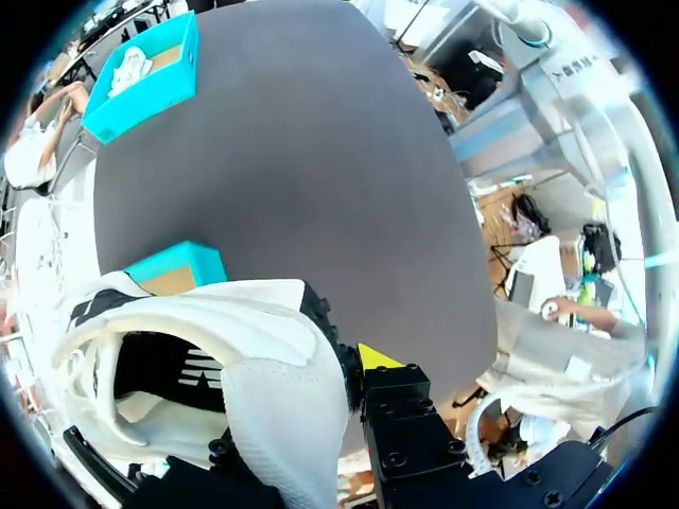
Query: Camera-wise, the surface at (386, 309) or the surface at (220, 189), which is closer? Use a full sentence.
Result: Of the surface at (386, 309) and the surface at (220, 189), the lower depth value goes to the surface at (220, 189).
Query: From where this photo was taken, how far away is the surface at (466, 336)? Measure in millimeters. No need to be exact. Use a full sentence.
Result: The estimated depth of the surface at (466, 336) from the camera is 525 millimeters.
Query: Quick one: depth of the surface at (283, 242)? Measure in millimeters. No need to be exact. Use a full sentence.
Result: The camera is separated from the surface at (283, 242) by 412 millimeters.
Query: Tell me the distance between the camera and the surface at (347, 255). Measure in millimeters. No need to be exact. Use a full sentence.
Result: From the viewpoint of this photo, the surface at (347, 255) is 443 millimeters away.
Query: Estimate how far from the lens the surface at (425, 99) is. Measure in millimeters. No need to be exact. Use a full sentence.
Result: From the lens, the surface at (425, 99) is about 522 millimeters away.
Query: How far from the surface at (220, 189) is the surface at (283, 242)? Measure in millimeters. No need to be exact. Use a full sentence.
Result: distance from the surface at (283, 242) to the surface at (220, 189) is roughly 170 millimeters
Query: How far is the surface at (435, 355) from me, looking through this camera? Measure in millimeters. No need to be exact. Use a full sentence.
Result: The scene depth at the surface at (435, 355) is 495 millimeters.
